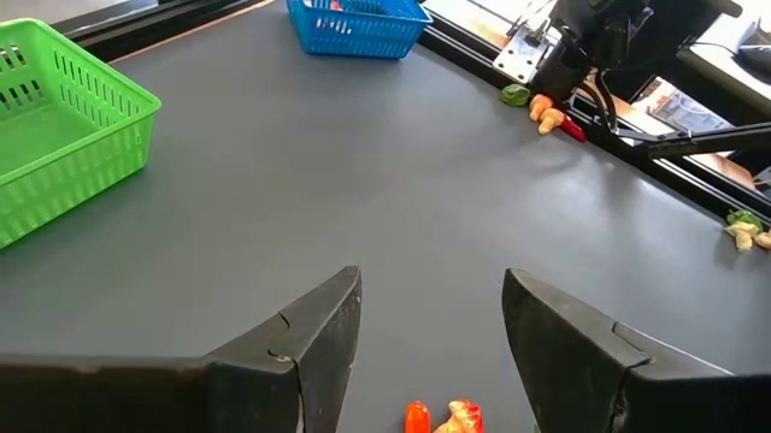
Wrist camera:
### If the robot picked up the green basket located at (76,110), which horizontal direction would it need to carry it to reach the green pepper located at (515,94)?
right

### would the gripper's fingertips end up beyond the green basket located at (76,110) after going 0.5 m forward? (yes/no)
yes

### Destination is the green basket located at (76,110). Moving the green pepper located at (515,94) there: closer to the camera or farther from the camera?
closer

